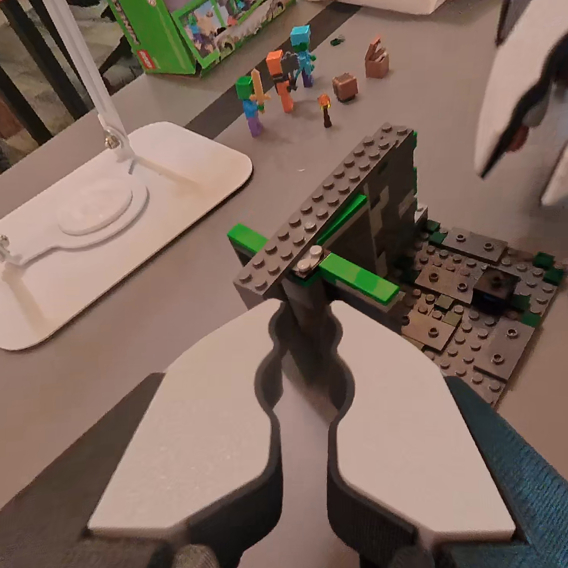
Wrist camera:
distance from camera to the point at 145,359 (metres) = 0.25
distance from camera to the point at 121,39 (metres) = 2.54
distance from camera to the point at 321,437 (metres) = 0.19
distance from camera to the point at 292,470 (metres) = 0.18
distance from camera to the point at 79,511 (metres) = 0.06
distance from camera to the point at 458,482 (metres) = 0.06
